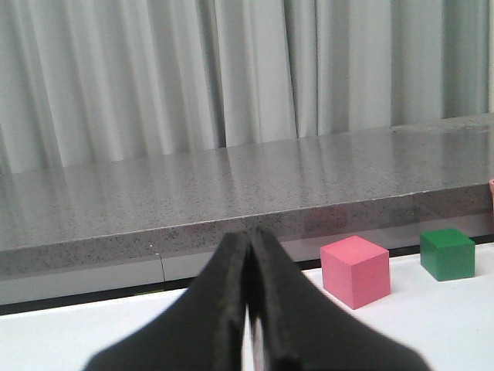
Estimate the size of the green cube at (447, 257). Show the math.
True span ~ 6.7 cm
Endpoints: (446, 229), (449, 279)
Span in the image = sqrt((449 - 446)**2 + (279 - 229)**2) = 50 px
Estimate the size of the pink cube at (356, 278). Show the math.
True span ~ 9.2 cm
Endpoints: (352, 236), (359, 306)
Span in the image = sqrt((359 - 352)**2 + (306 - 236)**2) = 70 px
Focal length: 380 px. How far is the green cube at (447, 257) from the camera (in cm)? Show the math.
Distance from the camera = focal length * true span / span in the image = 380 * 6.7 / 50 = 50.9 cm
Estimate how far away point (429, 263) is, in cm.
51.4
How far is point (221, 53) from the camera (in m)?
1.126
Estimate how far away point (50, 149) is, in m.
1.199
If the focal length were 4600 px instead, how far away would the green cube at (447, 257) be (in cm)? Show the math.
Distance from the camera = focal length * true span / span in the image = 4600 * 6.7 / 50 = 616.4 cm
